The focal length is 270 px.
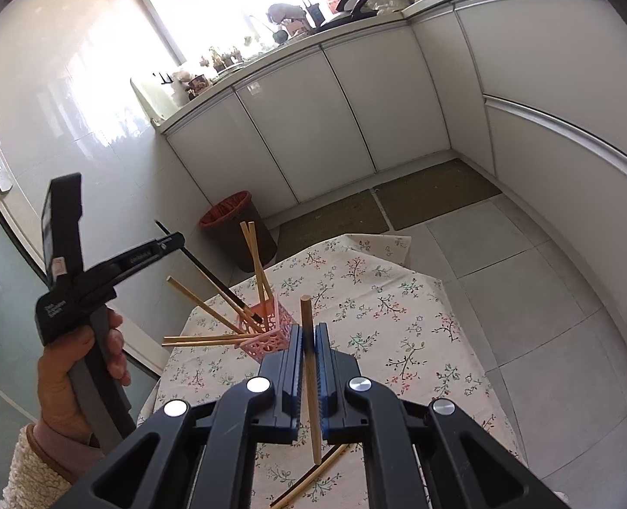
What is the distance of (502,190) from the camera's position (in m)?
0.854

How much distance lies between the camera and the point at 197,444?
0.058 metres

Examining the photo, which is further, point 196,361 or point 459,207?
point 459,207

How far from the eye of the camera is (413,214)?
3.311 ft

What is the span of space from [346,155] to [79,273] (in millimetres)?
1172

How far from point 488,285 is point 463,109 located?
0.680 m

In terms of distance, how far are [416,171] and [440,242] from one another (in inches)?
21.44

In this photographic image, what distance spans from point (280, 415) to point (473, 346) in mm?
638

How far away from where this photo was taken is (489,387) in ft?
0.865

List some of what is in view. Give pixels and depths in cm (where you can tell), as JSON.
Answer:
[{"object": "tablecloth", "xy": [400, 319], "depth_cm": 39.3}, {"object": "glossy wall", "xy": [75, 89]}]

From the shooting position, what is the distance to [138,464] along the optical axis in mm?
42

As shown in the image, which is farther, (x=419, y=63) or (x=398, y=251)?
(x=419, y=63)

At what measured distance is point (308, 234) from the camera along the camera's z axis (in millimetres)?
1219

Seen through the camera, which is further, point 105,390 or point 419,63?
point 419,63

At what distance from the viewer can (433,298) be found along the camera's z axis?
39.5 centimetres

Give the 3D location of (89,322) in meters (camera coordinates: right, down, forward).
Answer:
(-0.165, 0.048, 0.141)

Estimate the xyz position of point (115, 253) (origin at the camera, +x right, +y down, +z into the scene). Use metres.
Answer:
(-0.602, -0.010, 0.651)

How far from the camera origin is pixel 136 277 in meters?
0.710
